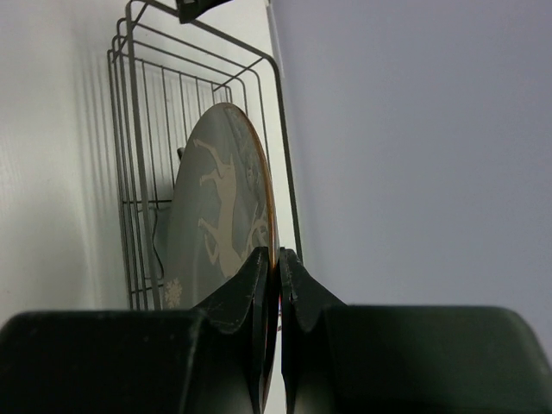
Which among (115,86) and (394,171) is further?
(394,171)

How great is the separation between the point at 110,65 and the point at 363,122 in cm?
43.9

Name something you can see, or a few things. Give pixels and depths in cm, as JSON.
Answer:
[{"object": "grey deer plate", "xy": [220, 216], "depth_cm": 18.3}]

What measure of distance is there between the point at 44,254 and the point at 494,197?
24.00 inches

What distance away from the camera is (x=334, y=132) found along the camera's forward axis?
69.2cm

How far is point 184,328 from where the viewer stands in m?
0.04

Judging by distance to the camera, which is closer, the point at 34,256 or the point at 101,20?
the point at 34,256

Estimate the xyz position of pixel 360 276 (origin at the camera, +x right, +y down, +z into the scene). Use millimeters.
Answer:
(175, 142, 681)

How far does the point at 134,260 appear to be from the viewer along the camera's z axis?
16.64 inches

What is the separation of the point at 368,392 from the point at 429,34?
2.169 feet

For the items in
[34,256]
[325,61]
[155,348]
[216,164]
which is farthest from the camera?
[325,61]

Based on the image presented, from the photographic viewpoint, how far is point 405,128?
1.965 ft

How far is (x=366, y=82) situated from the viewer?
64.0cm

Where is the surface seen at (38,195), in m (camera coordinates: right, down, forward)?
(-0.247, -0.011, 0.354)

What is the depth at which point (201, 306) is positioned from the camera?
0.08 meters

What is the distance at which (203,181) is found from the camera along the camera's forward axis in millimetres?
198

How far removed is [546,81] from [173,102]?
532 millimetres

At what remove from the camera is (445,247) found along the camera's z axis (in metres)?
0.57
